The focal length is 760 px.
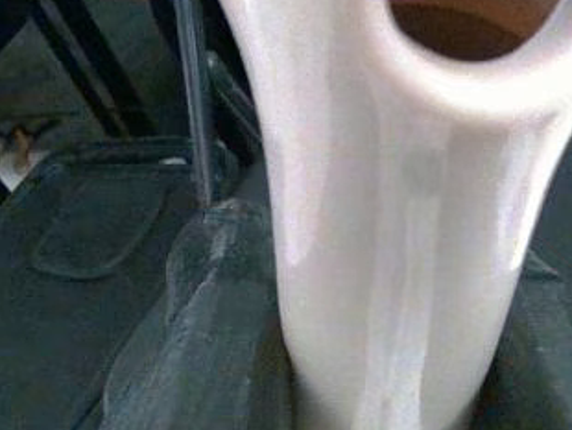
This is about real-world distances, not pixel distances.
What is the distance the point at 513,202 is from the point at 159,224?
909mm

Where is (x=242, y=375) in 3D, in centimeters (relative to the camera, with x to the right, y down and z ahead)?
(-0.4, 1.4, 6.4)

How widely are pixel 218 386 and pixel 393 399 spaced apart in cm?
1.7

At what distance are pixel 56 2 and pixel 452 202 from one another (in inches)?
46.89

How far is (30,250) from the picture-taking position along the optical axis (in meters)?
0.986

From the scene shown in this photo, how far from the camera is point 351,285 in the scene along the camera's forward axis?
61 millimetres

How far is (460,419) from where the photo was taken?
7.5 centimetres

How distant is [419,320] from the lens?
6.2 cm

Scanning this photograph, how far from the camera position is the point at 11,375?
2.781 ft

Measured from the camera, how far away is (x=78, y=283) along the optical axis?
36.11 inches

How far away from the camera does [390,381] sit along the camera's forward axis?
68 millimetres

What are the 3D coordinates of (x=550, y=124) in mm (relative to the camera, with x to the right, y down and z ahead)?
(20, -7, 56)

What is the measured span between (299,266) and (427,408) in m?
0.020

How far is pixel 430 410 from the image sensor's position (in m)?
0.071

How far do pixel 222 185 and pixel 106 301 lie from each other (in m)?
0.291

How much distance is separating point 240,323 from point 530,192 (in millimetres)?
28

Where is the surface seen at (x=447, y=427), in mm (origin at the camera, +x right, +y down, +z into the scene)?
(16, 21, 75)

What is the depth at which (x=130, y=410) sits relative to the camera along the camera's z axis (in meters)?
0.064
